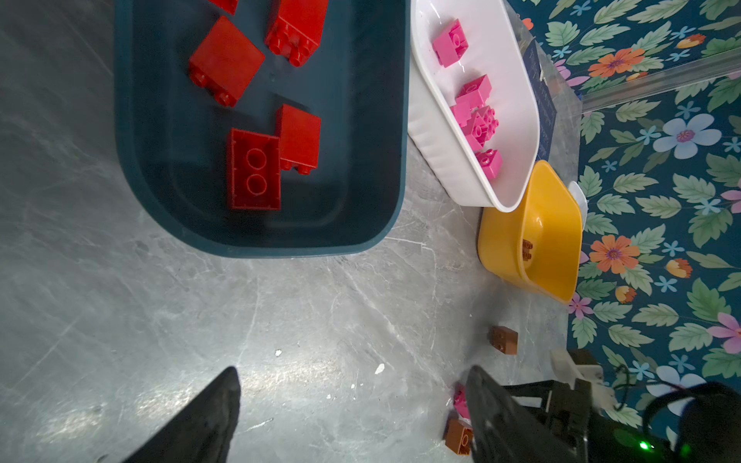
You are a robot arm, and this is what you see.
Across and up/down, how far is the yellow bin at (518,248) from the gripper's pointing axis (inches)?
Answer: 7.8 inches right, 2.9 inches down
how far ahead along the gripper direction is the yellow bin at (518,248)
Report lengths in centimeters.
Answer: Around 21.6 centimeters
